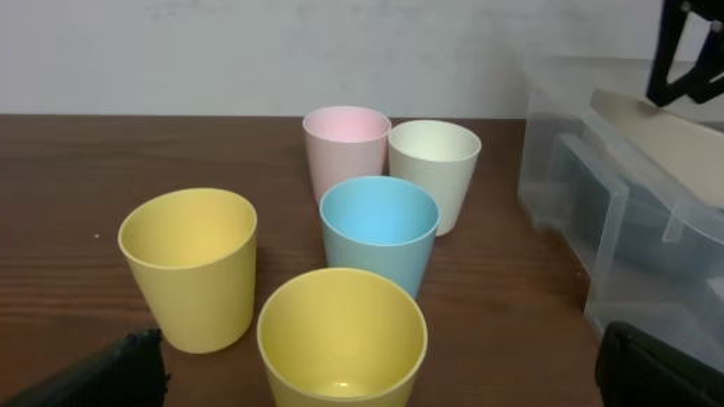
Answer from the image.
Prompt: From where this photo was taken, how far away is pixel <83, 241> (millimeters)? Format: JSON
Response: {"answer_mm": 382}

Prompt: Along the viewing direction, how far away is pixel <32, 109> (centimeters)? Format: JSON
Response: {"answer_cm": 58}

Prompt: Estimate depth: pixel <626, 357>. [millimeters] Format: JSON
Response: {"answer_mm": 74}

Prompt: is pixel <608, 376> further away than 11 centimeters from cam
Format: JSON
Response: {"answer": false}

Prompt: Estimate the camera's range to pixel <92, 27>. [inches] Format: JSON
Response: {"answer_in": 21}

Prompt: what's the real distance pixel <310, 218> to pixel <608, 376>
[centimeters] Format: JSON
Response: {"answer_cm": 35}

